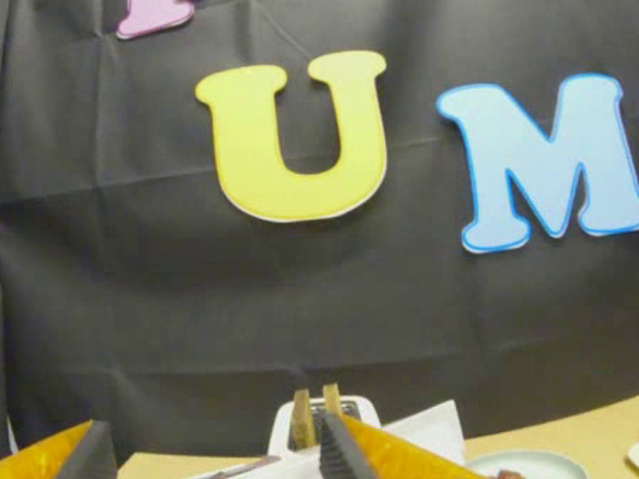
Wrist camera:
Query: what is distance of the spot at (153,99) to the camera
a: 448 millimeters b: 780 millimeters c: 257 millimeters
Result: b
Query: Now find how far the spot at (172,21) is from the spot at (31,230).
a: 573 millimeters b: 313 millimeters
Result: a
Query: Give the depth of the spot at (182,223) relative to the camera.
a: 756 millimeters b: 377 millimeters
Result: a
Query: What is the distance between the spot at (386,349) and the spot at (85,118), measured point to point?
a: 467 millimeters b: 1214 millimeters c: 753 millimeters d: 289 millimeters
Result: c
